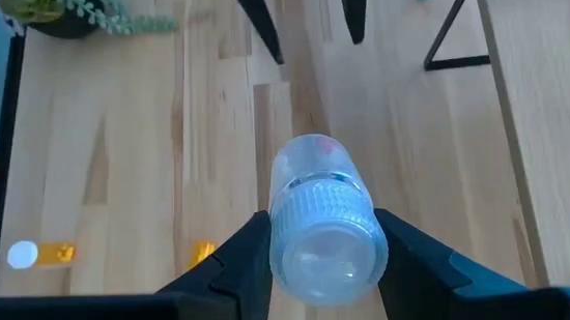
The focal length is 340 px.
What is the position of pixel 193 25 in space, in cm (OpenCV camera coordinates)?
(-11.8, -17.3, 43.8)

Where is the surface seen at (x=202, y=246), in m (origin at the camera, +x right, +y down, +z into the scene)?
(-0.088, 0.093, 0.359)

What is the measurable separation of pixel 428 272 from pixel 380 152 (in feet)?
1.03

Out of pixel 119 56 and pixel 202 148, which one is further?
pixel 119 56

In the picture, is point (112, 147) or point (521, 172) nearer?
point (521, 172)

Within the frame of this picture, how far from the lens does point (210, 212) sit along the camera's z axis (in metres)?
0.38

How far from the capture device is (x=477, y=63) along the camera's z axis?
0.38m

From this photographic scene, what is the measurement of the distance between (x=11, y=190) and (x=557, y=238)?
1.788 ft

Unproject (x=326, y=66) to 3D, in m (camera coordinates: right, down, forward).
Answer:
(0.050, -0.111, 0.401)

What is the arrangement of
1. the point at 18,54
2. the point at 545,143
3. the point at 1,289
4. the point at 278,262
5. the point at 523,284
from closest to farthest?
the point at 278,262 → the point at 545,143 → the point at 523,284 → the point at 1,289 → the point at 18,54

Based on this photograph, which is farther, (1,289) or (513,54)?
(1,289)

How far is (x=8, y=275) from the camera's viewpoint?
0.39 meters

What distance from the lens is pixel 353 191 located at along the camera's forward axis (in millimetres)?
97

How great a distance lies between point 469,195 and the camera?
1.138ft

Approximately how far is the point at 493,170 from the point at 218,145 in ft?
1.00

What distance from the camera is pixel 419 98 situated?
378mm

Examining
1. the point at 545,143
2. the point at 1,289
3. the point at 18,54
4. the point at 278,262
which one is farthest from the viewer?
the point at 18,54

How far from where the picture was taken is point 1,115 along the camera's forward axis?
44.0 cm

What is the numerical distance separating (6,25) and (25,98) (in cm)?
11.3

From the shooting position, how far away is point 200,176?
38.9 cm

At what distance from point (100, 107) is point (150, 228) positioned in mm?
171

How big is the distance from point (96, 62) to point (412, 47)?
39.8 centimetres

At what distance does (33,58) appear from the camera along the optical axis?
1.495 feet
